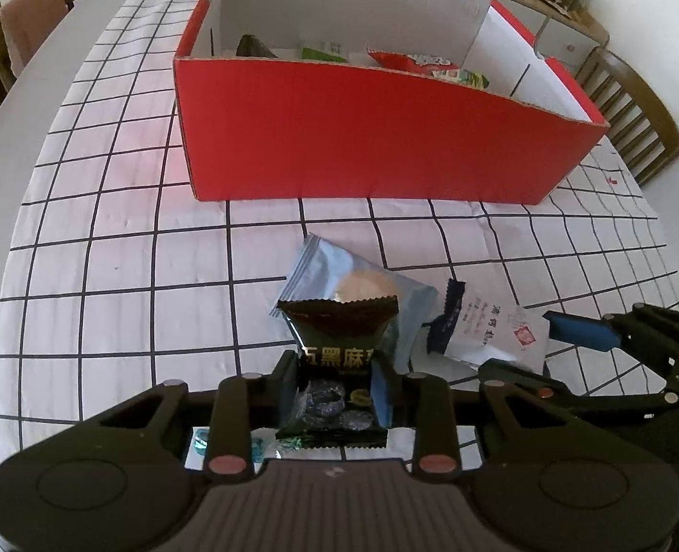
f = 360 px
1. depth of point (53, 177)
20.2 cm
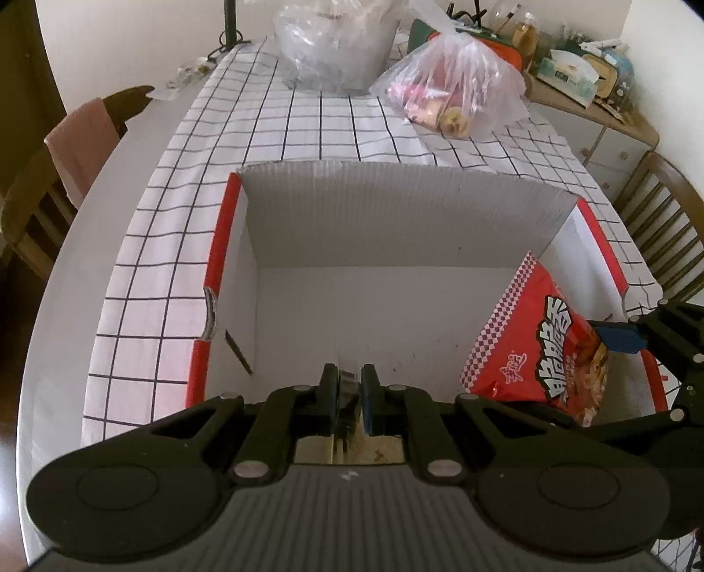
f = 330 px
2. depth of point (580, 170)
44.0 cm
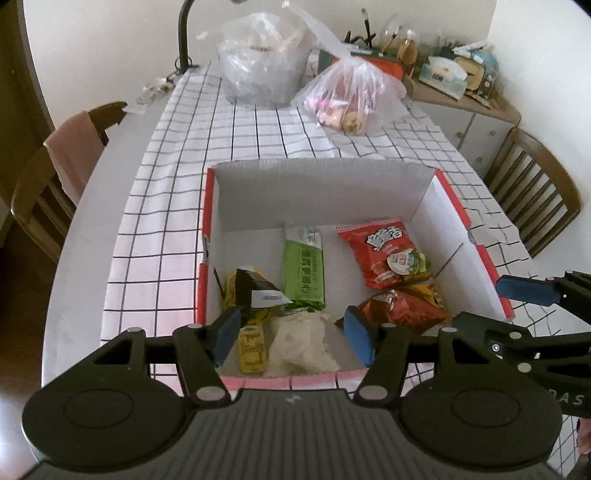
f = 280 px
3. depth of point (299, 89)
55.8 cm
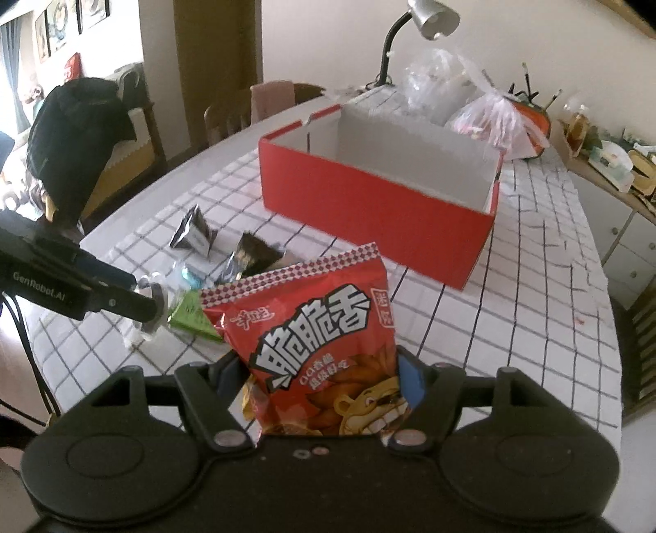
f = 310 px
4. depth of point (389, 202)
29.2 cm
